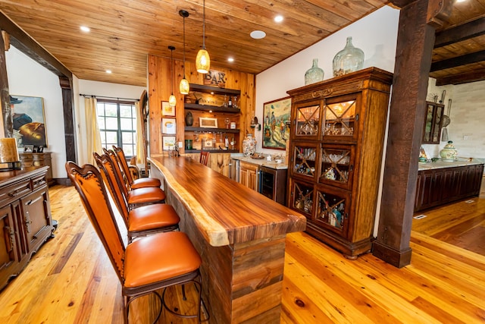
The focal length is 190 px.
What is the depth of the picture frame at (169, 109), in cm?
396.9
